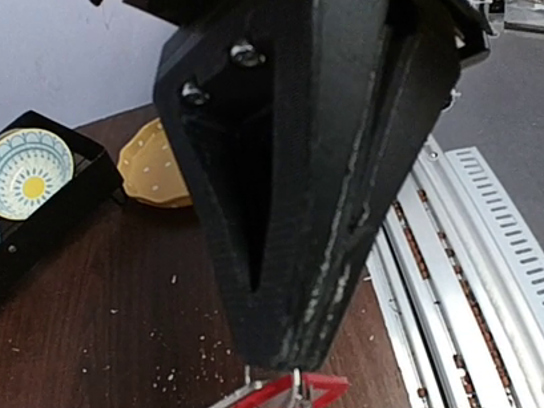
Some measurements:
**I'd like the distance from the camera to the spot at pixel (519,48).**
60.3cm

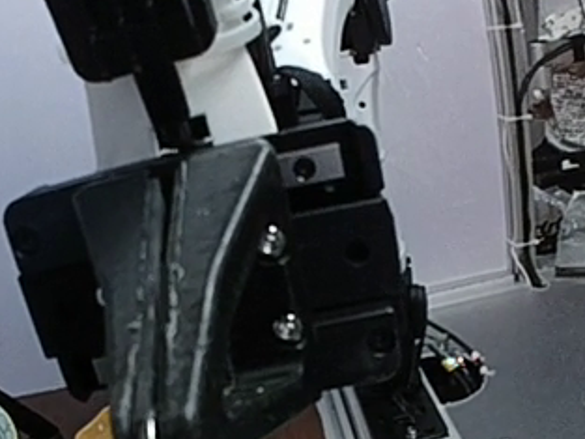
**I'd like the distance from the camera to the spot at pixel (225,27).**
15.7cm

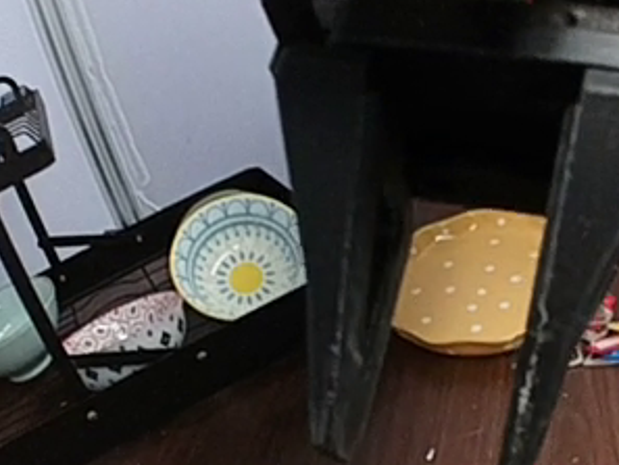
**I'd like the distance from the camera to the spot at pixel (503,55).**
12.3cm

